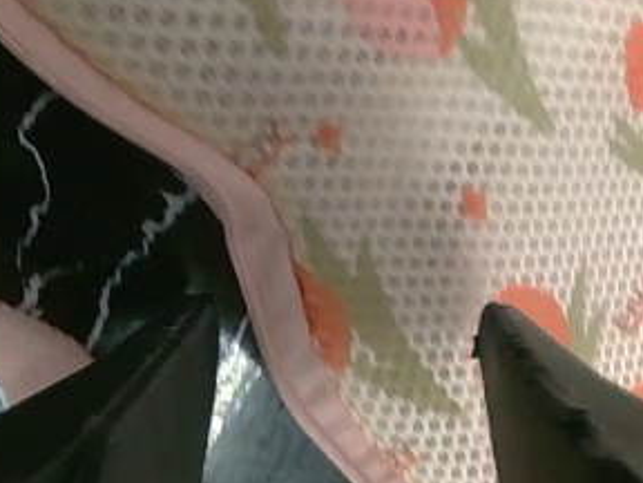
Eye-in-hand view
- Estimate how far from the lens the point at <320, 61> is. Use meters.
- about 0.129m
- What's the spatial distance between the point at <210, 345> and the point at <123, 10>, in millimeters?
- about 52mm
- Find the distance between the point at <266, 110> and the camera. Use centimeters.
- about 12.8cm
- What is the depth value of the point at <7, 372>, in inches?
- about 5.6in
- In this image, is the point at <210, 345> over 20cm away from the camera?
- no
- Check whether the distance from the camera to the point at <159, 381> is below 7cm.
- no
